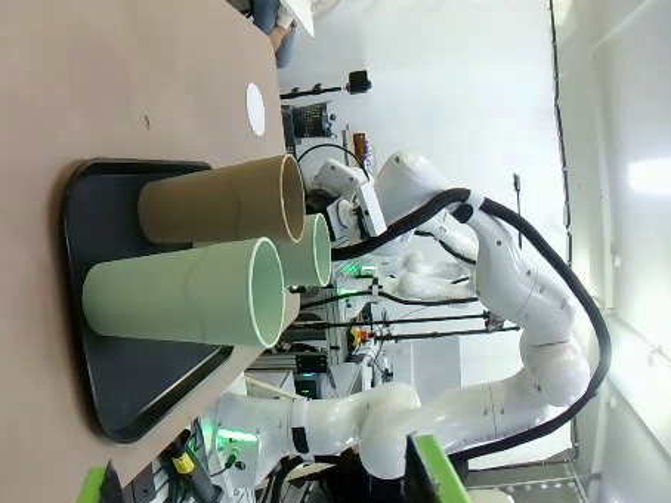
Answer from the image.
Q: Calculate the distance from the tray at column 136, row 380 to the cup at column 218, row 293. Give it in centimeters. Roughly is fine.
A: As the crow flies, the tray at column 136, row 380 to the cup at column 218, row 293 is 20 cm.
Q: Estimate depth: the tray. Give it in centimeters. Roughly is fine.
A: In this image, the depth of the tray is roughly 52 cm.
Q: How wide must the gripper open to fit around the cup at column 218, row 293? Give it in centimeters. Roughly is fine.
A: The cup at column 218, row 293 has a width of 7 cm.
